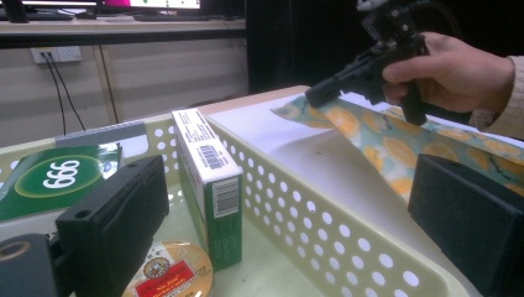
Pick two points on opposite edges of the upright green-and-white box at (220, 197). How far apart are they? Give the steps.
True size ≈ 15.9 cm
Endpoints: (194, 109), (240, 260)
Size in the image = √((240 − 194)² + (260 − 109)²) = 158 px
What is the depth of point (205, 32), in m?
1.244
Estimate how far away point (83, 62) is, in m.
1.287
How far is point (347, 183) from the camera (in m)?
0.346
